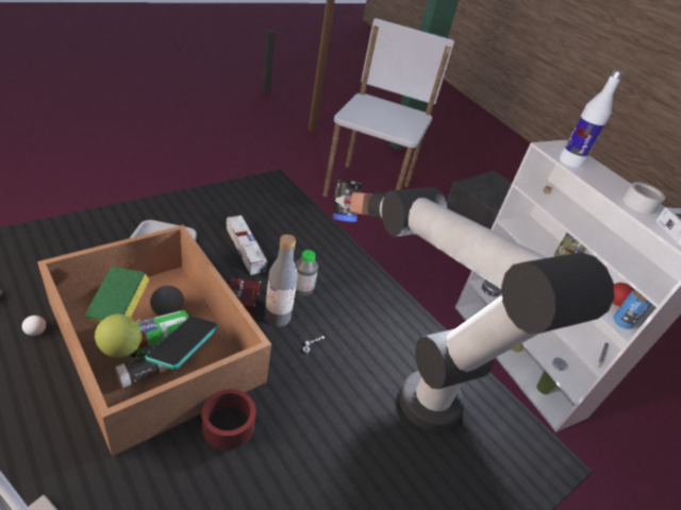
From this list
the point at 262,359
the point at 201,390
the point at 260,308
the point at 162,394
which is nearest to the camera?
the point at 162,394

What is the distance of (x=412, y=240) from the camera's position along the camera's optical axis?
2550 mm

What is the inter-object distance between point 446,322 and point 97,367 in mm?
1503

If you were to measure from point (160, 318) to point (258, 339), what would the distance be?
0.208 metres

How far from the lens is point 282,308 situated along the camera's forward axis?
3.544 ft

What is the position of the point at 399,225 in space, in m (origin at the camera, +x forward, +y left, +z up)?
(1.034, -0.124, 0.061)

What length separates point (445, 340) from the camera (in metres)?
0.886

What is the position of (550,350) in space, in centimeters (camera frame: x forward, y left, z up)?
(187.3, -79.8, -36.1)

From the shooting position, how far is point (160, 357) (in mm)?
879

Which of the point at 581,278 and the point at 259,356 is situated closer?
the point at 581,278

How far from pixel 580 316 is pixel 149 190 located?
2280mm

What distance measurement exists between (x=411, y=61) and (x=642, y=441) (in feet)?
6.518

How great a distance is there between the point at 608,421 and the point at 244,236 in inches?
61.42

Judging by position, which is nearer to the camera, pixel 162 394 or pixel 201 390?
pixel 162 394

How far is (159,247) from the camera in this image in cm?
112.6

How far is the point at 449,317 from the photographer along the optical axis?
2.164 m

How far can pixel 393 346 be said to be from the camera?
44.46 inches

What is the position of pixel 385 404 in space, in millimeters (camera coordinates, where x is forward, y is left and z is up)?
(1008, -92, -306)

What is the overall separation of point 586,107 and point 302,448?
1.307m

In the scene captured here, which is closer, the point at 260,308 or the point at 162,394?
the point at 162,394

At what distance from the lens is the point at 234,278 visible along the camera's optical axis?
3.844 feet

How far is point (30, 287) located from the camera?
1081 millimetres

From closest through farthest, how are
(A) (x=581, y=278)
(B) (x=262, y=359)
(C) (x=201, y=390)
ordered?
1. (A) (x=581, y=278)
2. (C) (x=201, y=390)
3. (B) (x=262, y=359)
